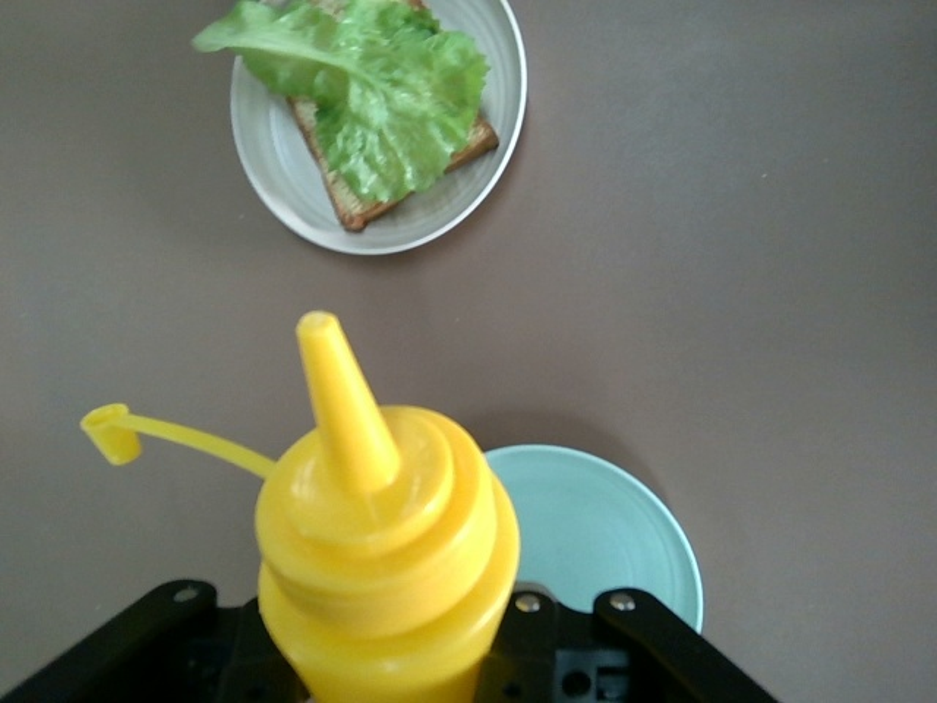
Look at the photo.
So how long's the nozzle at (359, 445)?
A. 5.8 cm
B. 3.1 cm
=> B.
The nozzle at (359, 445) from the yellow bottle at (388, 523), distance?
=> 1.3 cm
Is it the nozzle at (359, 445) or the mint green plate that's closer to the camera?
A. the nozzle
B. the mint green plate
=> A.
